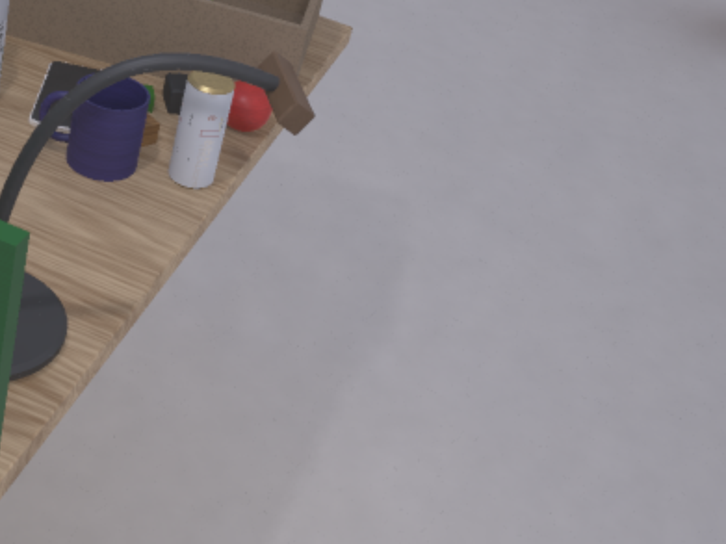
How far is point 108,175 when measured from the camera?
1.444 meters

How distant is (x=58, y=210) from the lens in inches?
54.42

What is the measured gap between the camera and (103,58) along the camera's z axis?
165.5 cm

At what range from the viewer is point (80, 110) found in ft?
4.612

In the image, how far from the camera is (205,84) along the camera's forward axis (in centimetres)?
140.5

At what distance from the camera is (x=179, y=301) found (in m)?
2.603

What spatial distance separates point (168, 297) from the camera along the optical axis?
8.540ft
